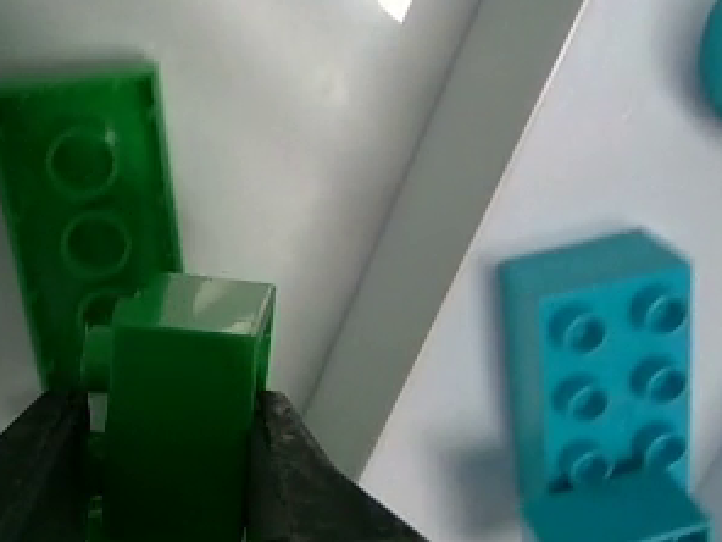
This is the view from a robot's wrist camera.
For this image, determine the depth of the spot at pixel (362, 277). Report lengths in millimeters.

203mm.

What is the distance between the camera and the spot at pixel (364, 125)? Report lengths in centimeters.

19cm.

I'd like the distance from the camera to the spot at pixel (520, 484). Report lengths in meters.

0.22m.

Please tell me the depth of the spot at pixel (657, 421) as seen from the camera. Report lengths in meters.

0.21m.

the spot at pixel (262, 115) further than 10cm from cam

Yes.

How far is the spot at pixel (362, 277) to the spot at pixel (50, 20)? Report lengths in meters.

0.08m.

